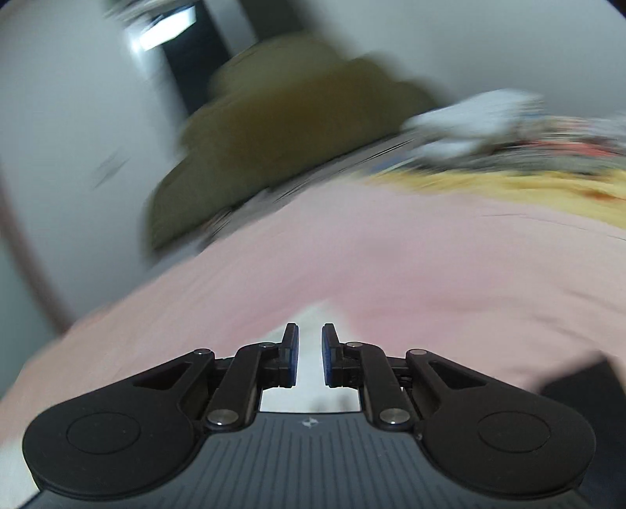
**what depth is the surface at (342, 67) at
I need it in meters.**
1.531 metres

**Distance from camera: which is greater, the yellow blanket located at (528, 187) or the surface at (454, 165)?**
The surface at (454, 165)

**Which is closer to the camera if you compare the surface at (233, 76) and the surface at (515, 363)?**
The surface at (515, 363)

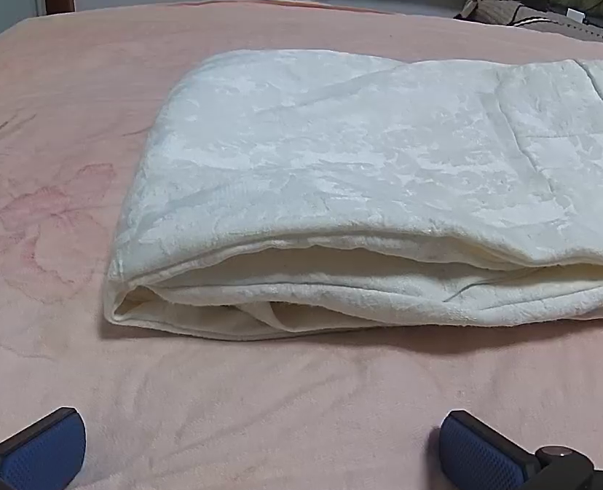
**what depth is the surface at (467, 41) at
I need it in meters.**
0.529 metres

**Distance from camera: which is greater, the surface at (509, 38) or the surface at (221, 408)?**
The surface at (509, 38)

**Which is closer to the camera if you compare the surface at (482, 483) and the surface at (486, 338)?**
The surface at (482, 483)

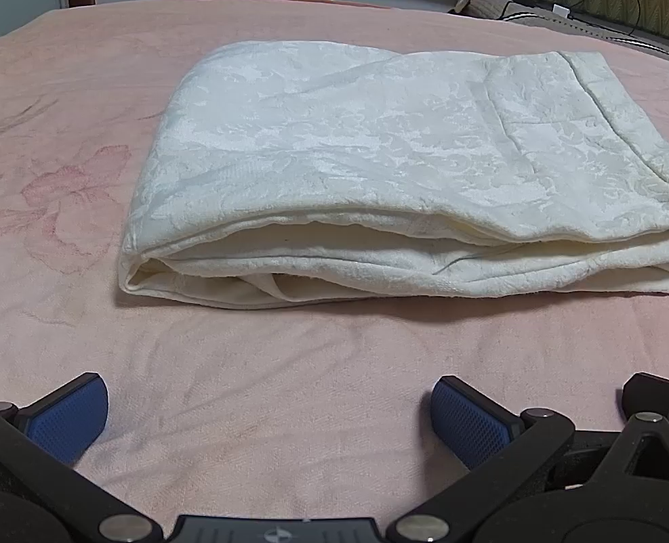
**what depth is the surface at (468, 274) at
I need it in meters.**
0.165 metres

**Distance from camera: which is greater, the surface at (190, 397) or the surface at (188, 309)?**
The surface at (188, 309)

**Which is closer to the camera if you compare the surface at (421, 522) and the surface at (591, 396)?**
The surface at (421, 522)

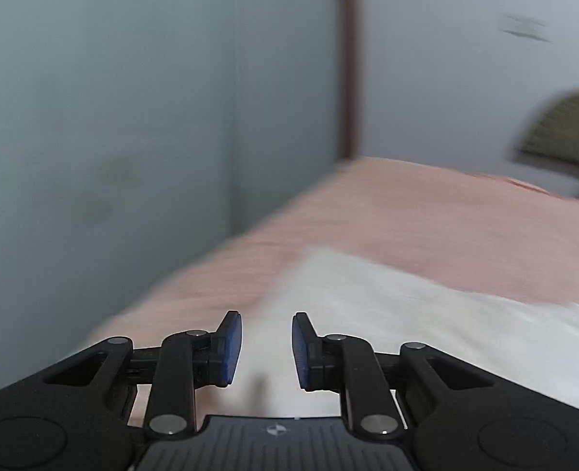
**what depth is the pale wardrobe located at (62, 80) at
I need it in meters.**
0.483 metres

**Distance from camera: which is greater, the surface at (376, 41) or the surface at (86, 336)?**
The surface at (376, 41)

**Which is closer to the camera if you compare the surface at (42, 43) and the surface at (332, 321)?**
The surface at (332, 321)

